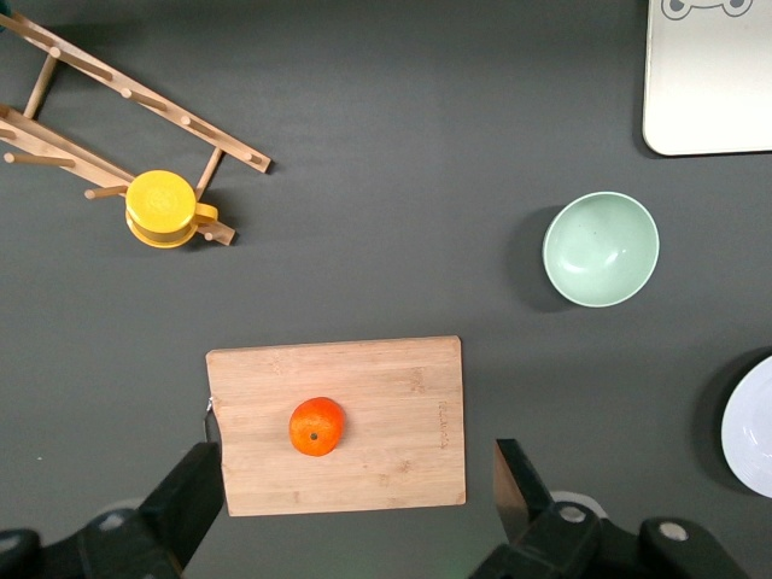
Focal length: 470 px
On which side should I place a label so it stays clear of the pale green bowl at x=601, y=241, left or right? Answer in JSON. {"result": "left"}
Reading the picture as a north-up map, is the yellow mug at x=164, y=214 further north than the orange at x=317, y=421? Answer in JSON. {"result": "yes"}
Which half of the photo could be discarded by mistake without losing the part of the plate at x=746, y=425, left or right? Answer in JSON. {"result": "left"}
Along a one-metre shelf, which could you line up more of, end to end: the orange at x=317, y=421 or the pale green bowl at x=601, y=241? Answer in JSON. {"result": "the orange"}
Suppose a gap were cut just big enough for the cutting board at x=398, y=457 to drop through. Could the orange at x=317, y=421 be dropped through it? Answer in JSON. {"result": "yes"}
